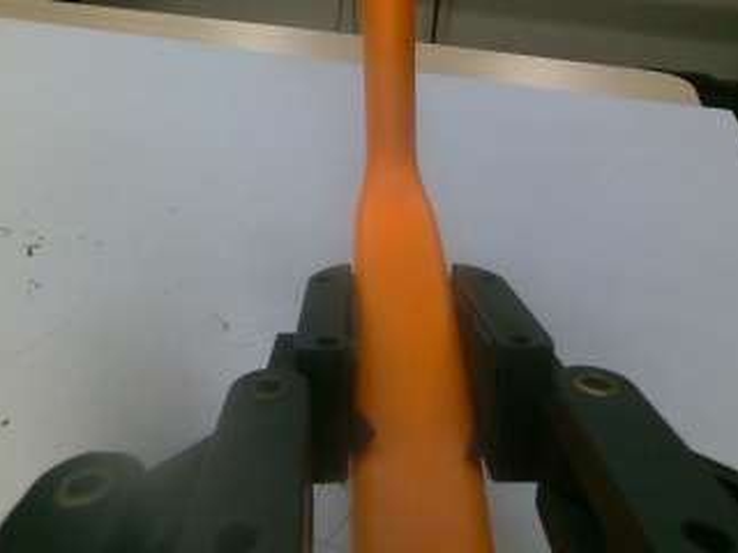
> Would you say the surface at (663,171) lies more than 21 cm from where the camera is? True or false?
true
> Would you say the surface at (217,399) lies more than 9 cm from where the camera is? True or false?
true
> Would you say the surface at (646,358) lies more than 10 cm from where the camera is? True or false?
true
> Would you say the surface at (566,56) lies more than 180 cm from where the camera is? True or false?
false
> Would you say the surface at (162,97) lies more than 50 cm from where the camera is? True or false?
false
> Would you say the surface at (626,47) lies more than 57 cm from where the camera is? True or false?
true
